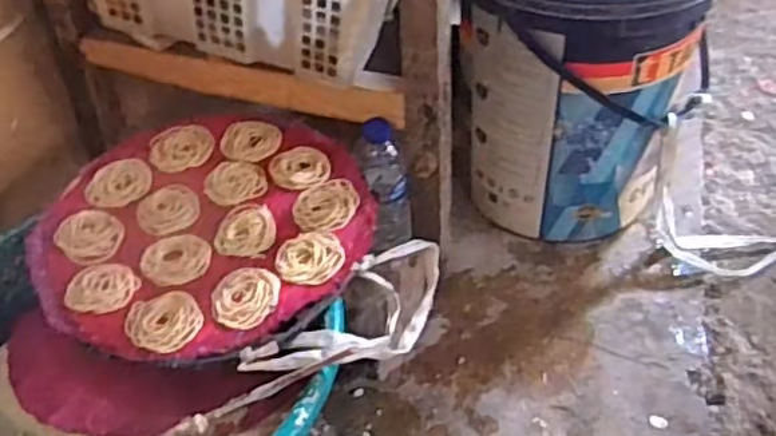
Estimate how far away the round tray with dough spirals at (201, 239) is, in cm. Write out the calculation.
Opposite edges: (28, 237), (373, 237)
Physical span ≈ 38.1 cm
Span in the image = 373 - 28 = 345 px
Focal length ≈ 780 px
Distance = focal length · physical span / span in the image = 780 · 38.1 / 345 = 86.1 cm
